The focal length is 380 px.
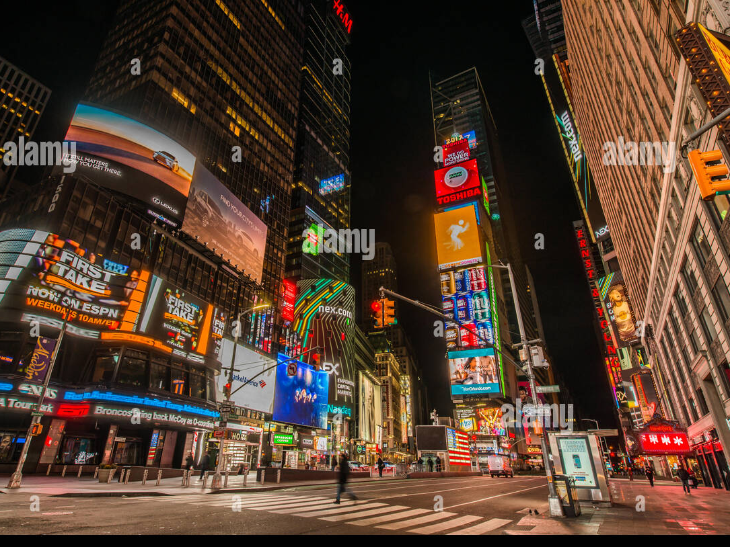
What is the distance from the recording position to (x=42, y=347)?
29583mm

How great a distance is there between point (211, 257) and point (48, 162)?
22538 mm

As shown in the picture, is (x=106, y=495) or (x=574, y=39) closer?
(x=106, y=495)

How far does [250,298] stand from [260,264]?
36.3ft

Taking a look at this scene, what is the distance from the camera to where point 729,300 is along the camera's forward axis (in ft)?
78.2

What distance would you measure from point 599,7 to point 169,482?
50836 millimetres

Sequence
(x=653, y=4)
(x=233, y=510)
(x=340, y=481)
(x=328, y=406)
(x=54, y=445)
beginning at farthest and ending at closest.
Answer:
1. (x=328, y=406)
2. (x=54, y=445)
3. (x=653, y=4)
4. (x=340, y=481)
5. (x=233, y=510)

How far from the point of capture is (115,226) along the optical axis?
4049 cm

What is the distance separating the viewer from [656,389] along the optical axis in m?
62.5

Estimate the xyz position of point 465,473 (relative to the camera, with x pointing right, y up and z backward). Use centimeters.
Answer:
(1313, -2687, -5280)

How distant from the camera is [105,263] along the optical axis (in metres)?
36.2

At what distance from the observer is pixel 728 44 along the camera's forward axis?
17.0 meters

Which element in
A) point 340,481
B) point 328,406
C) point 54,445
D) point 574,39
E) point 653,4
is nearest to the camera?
point 340,481

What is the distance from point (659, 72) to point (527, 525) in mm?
26636

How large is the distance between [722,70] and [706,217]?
37.3 ft

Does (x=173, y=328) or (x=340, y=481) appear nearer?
(x=340, y=481)

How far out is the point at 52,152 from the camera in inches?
1575

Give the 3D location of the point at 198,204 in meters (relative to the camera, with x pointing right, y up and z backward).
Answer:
(-21.93, 8.97, -48.59)

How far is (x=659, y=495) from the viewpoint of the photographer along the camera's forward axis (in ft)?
79.3

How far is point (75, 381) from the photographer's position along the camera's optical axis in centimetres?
3233

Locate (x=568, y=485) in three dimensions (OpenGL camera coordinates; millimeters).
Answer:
(6243, -6590, -12449)

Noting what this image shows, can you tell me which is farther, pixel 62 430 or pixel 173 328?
pixel 173 328
